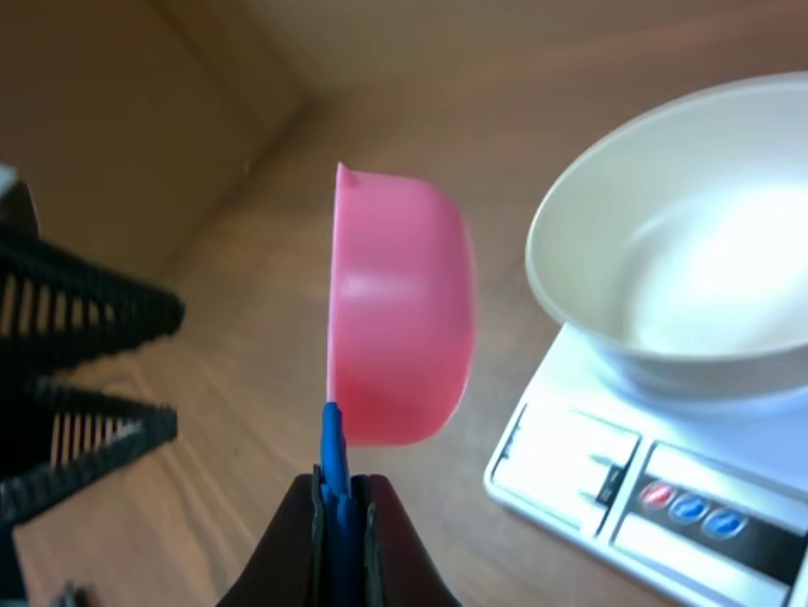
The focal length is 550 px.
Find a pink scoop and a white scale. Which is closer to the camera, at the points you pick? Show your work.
Pink scoop: pixel (401, 328), depth ≈ 10.7 cm
White scale: pixel (699, 488), depth ≈ 25.4 cm
Depths: 10.7 < 25.4
Answer: pink scoop
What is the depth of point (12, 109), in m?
0.74
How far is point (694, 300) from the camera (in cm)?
29.6
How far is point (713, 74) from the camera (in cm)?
44.1
